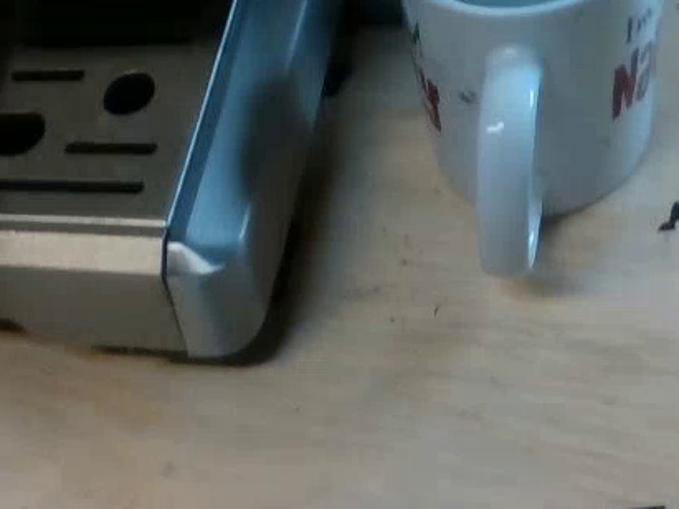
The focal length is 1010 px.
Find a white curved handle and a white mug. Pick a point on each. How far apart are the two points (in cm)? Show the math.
White curved handle: pixel (509, 194), depth ~ 29.1 cm
White mug: pixel (532, 53), depth ~ 29.1 cm
Offset across the image ~ 4.0 cm
Depth offset = 29.1 - 29.1 = 0.0 cm
Total distance = sqrt(offset across the image**2 + depth offset**2) = sqrt(4.0**2 + 0.0**2) = 4.0 cm
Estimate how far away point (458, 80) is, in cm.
31.2
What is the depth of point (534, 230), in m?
0.32
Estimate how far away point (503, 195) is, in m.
0.29
